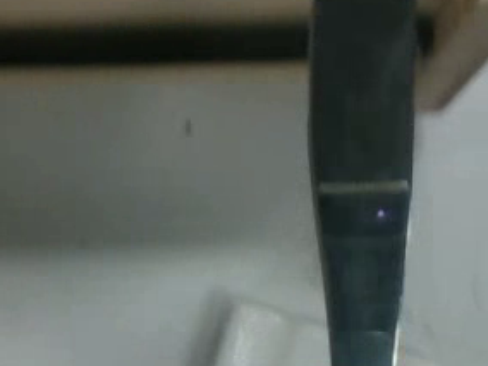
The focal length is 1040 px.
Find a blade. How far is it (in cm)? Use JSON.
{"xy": [363, 16], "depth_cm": 16.9}
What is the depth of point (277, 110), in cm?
34.8
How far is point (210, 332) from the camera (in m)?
0.337
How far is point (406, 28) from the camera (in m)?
0.168
